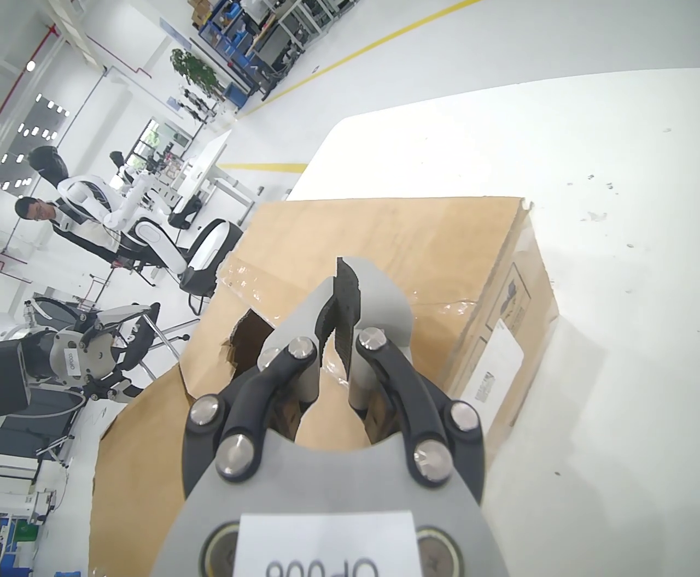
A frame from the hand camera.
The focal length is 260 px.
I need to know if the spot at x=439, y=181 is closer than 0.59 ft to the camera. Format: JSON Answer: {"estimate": false}
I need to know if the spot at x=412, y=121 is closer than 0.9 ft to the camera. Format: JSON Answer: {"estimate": false}
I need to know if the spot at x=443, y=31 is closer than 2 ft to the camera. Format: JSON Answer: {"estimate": false}
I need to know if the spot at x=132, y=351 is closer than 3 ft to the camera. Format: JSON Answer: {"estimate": false}
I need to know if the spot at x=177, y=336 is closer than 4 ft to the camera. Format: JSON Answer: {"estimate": false}
